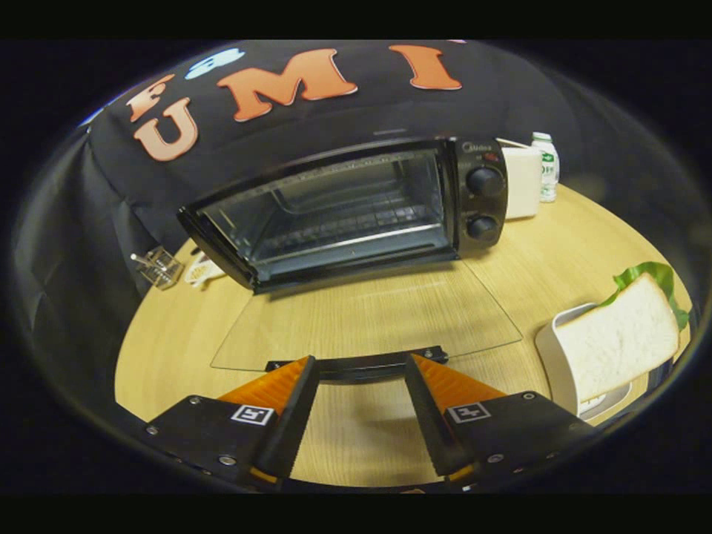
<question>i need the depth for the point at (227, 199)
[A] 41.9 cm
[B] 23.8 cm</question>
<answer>B</answer>
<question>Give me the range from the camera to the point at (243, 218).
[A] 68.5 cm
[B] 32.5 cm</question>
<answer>B</answer>
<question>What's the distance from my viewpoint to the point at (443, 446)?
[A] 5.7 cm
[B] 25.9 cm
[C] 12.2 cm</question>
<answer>A</answer>
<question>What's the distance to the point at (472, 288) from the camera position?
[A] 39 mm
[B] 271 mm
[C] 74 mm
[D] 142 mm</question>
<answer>B</answer>
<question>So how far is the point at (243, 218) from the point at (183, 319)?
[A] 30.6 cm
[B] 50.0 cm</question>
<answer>A</answer>
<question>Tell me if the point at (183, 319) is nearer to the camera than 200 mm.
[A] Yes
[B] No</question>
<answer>B</answer>
